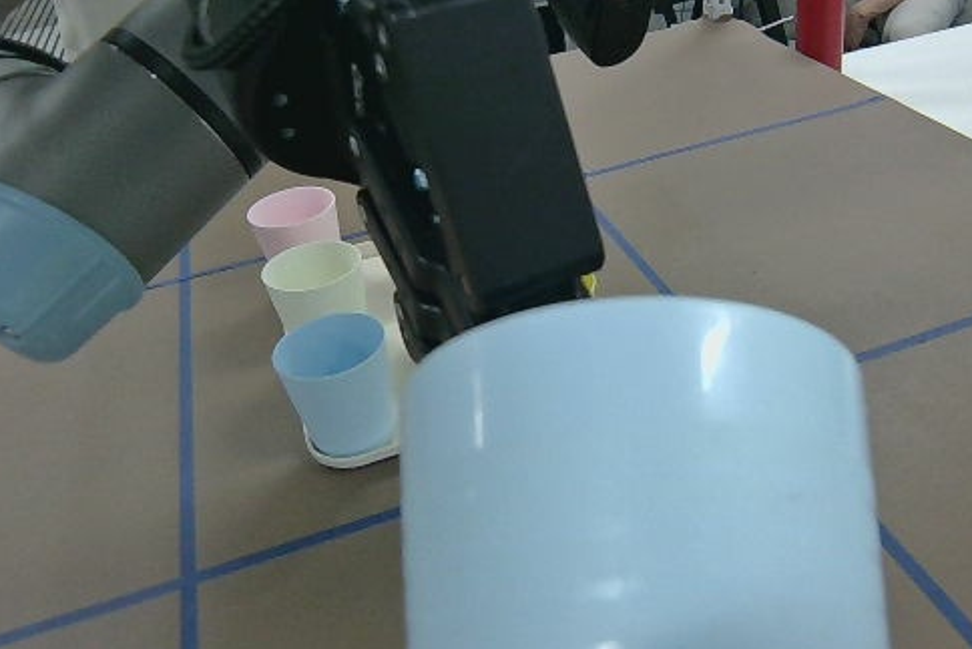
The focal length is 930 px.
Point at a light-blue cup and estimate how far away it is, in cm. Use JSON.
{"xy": [330, 362], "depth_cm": 66.7}
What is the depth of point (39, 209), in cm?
34.0
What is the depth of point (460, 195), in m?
0.191
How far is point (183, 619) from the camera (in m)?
0.556
